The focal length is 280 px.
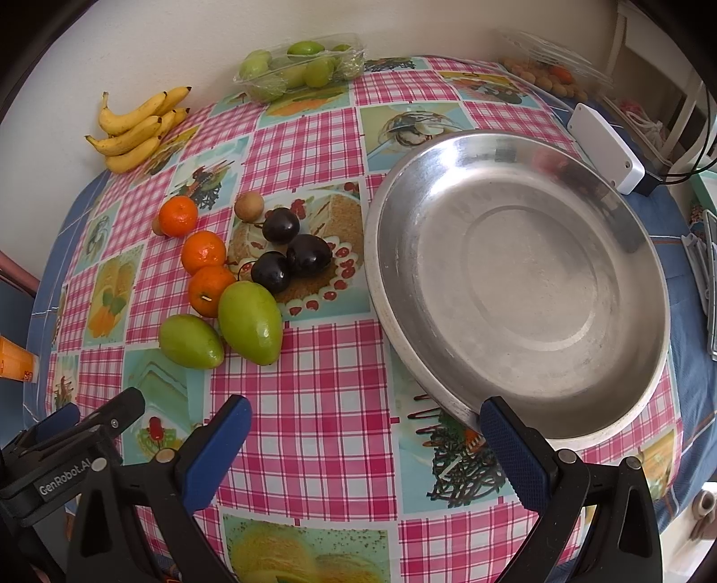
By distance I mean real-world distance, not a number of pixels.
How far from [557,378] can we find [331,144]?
0.906ft

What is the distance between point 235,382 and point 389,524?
0.444 ft

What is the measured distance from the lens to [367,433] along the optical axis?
14.9 cm

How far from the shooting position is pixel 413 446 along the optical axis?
0.470 feet

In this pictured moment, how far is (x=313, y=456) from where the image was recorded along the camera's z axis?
0.485 feet

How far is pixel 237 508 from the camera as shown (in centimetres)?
13.9

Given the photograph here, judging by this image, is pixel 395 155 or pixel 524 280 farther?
pixel 395 155

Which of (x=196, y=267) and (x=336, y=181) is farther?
(x=336, y=181)

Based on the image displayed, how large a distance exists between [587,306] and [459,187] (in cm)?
13.6

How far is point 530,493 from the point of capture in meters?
0.059

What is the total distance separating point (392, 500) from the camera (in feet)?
0.438

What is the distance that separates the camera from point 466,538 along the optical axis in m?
0.116

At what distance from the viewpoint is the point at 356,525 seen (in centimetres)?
12.9

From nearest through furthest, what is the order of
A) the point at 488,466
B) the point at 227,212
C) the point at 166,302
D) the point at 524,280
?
the point at 488,466 → the point at 524,280 → the point at 166,302 → the point at 227,212

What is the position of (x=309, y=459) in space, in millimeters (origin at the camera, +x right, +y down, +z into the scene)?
(-32, 86, 148)

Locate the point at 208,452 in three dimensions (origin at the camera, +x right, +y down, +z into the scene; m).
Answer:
(-0.049, 0.043, 0.069)

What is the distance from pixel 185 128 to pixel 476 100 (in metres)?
0.465
